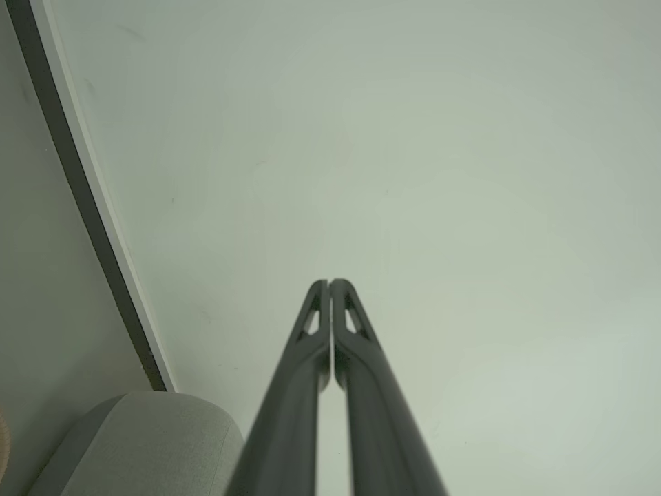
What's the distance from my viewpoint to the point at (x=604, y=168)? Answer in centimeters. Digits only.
61.5

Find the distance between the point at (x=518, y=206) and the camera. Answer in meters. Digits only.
0.652

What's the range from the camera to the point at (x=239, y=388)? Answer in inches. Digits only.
35.6

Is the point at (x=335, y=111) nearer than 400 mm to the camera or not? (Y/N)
N

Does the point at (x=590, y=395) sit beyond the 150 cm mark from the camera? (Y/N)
N

